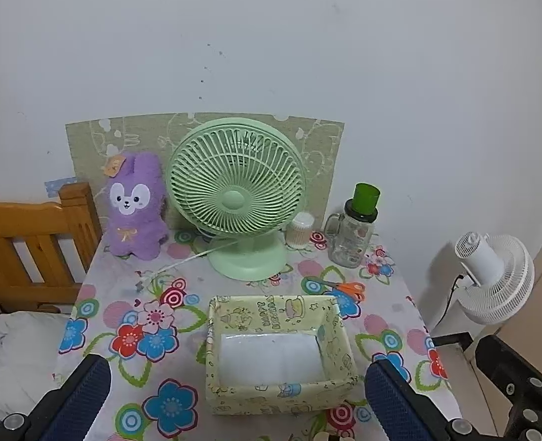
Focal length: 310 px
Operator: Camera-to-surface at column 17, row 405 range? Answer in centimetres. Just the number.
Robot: 34.0
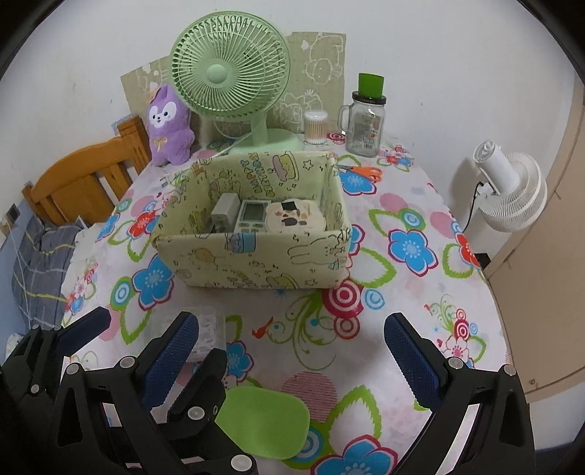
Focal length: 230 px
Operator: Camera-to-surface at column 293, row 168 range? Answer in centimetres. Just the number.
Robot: 29.1
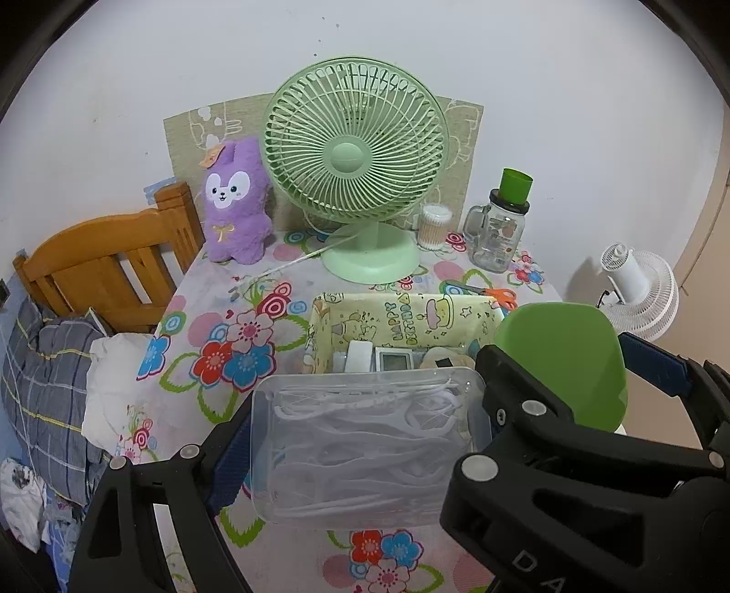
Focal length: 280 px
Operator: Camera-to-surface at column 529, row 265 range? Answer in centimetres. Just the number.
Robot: 50.3
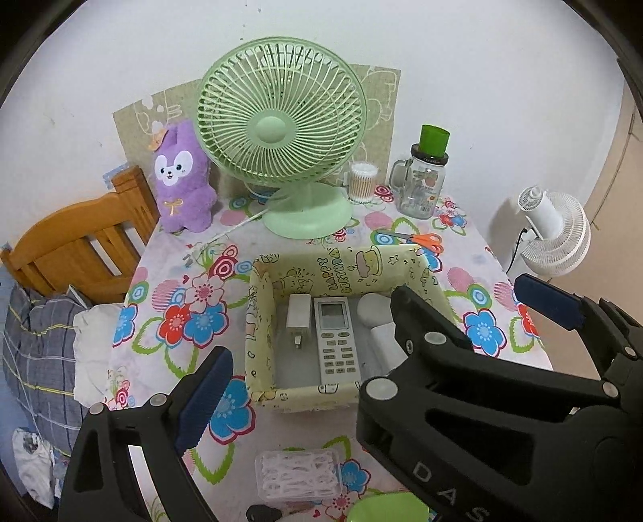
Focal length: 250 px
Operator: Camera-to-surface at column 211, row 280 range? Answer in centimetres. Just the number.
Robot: 36.7
